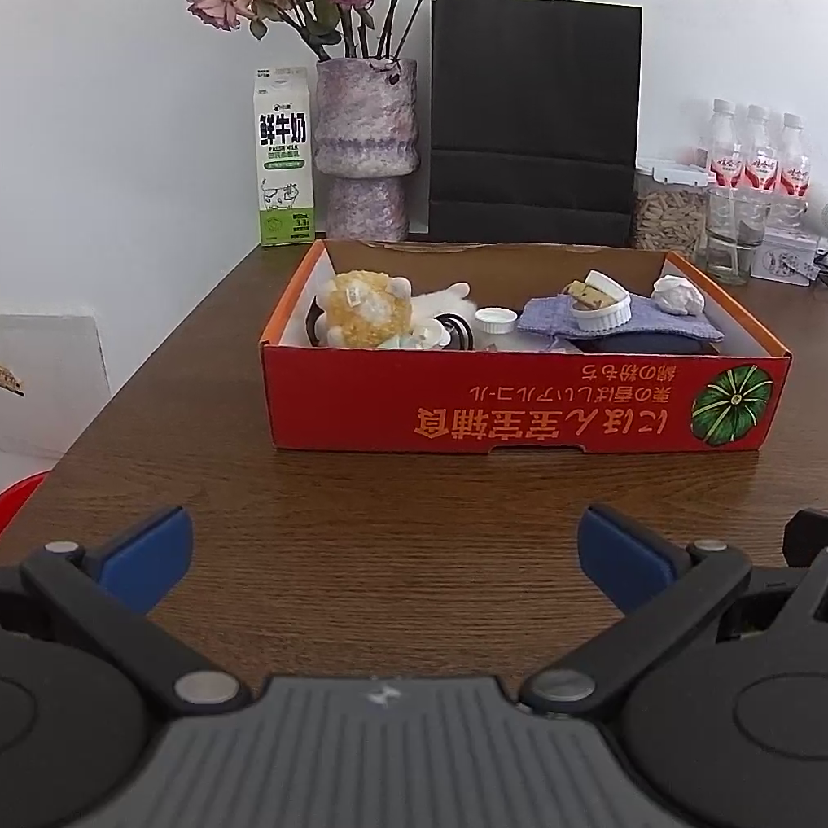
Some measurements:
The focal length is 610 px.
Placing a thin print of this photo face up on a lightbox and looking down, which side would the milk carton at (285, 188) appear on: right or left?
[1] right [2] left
2
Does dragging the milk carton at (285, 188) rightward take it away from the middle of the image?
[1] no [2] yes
1
